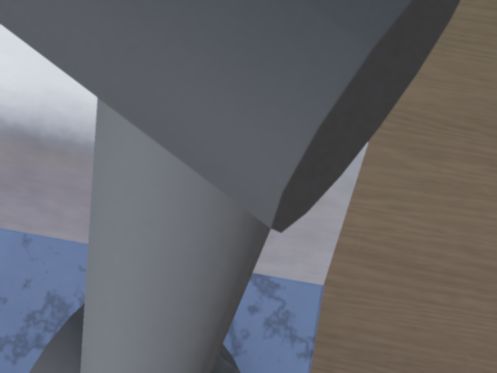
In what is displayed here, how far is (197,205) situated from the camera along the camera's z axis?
27.3 centimetres

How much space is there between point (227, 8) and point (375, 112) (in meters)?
0.072

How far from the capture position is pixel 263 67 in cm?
19.6

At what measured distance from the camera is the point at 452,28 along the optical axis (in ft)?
4.688

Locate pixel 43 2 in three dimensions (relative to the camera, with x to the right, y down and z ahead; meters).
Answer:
(-0.053, -0.047, 0.221)

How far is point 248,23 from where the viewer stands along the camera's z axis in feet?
0.646

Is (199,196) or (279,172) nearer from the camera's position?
(279,172)

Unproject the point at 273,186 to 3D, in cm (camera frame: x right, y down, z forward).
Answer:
(0.6, 0.0, 20.7)

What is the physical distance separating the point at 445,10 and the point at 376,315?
108.4 centimetres

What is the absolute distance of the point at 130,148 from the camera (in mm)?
264

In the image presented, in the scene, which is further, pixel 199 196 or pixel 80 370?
pixel 80 370

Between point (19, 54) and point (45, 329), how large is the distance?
24.5cm

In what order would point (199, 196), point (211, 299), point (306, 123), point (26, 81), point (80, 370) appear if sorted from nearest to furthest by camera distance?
point (306, 123), point (199, 196), point (211, 299), point (80, 370), point (26, 81)

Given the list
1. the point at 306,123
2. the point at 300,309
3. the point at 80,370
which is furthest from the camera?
the point at 300,309

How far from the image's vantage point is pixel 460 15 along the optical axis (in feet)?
4.710

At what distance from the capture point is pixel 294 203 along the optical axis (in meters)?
0.233

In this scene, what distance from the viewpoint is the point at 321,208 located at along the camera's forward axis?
750mm

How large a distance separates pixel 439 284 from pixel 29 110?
32.50 inches

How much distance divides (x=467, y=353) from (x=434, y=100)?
40.5 centimetres

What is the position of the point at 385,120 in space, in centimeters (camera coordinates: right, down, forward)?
(22.1, -10.6, 138.3)

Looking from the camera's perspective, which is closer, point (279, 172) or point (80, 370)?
point (279, 172)

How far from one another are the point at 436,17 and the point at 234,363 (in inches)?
17.69

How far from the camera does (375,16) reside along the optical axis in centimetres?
19.1
